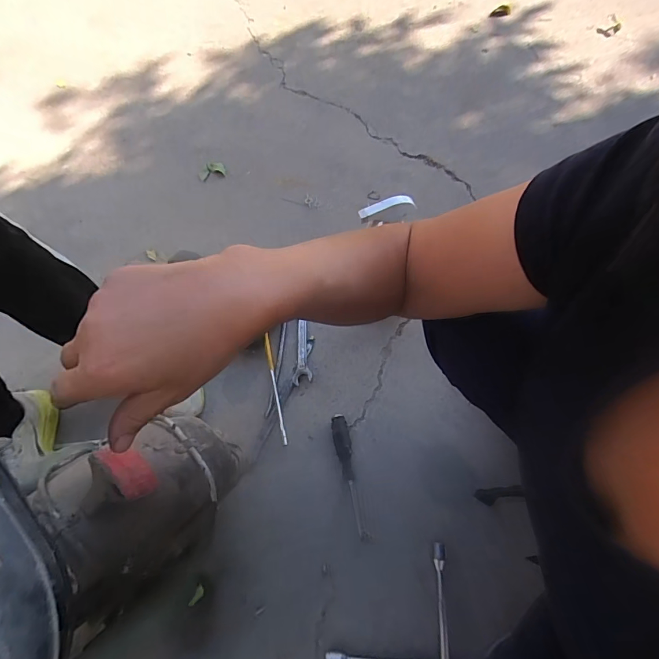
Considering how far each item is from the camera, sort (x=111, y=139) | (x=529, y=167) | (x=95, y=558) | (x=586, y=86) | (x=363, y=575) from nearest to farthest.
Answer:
(x=95, y=558) < (x=363, y=575) < (x=529, y=167) < (x=586, y=86) < (x=111, y=139)

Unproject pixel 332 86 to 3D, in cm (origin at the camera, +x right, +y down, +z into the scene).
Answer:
(0.9, -68.7, 112.4)

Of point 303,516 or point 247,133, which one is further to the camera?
point 247,133

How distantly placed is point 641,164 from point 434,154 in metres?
0.847

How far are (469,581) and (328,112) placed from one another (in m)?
1.116

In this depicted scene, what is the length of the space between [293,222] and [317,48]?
636 mm

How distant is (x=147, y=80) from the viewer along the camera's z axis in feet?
3.921

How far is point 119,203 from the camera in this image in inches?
40.35

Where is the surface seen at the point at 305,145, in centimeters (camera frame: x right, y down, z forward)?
(-6.3, -48.1, 104.3)

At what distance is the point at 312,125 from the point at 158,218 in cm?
47.7

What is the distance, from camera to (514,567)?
0.608 metres

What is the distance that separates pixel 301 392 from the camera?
78.1 cm

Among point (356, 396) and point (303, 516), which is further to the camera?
point (356, 396)

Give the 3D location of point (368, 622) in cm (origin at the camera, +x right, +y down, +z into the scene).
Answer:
(6.1, 45.5, 61.7)

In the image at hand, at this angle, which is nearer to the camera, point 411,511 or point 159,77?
point 411,511

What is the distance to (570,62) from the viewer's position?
105.6 cm

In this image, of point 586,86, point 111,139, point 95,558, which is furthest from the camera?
point 111,139

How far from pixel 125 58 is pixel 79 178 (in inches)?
24.29

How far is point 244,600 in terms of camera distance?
645 mm

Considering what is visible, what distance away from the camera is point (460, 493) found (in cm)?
67.4

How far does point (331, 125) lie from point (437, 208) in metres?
0.378

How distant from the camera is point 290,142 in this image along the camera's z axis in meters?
1.047

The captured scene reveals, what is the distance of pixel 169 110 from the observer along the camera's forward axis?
3.736ft
